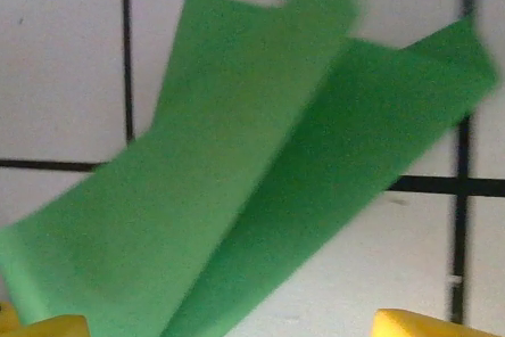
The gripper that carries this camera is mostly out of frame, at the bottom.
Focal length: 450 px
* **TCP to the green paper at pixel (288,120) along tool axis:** 0.046 m
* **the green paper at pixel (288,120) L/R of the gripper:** right
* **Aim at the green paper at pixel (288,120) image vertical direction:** up
